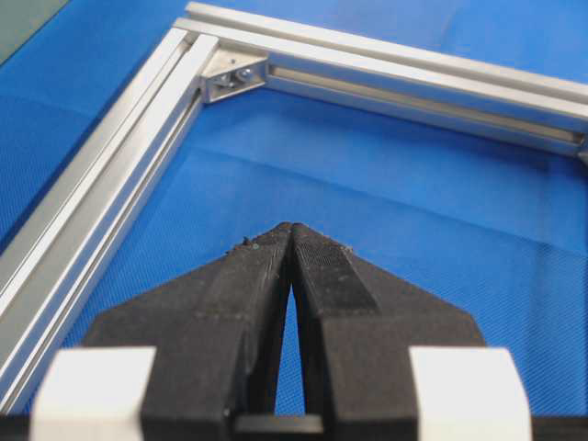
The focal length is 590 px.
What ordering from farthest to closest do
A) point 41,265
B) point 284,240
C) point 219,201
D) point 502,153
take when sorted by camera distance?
point 502,153, point 219,201, point 41,265, point 284,240

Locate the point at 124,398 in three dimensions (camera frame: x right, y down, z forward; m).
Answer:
(-0.017, 0.019, 0.062)

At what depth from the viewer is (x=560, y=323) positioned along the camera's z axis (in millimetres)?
259

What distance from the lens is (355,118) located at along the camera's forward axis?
333mm

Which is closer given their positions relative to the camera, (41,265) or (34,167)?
(41,265)

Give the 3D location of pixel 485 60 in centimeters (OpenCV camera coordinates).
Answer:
(13.0, -10.1, 37.5)

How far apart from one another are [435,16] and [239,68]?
0.167 m

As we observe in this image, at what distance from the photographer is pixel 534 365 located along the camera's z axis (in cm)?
24.6

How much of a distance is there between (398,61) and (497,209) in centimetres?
9.6

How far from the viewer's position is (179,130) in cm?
30.4

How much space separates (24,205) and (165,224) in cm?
6.9

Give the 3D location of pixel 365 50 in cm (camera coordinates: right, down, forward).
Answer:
(4.5, -9.1, 32.1)

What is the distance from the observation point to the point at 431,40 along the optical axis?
385 mm

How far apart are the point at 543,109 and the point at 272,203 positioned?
0.496ft

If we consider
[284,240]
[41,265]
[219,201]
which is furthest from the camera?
[219,201]

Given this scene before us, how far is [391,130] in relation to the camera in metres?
0.329

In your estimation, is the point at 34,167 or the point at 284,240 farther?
the point at 34,167

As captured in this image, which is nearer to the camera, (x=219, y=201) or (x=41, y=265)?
(x=41, y=265)

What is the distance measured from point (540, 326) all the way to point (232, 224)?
14.7 centimetres

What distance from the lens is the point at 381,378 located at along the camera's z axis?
0.210 ft

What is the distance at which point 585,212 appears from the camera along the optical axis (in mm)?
300

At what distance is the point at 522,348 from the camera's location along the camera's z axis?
251 millimetres

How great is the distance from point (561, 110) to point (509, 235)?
0.075 metres
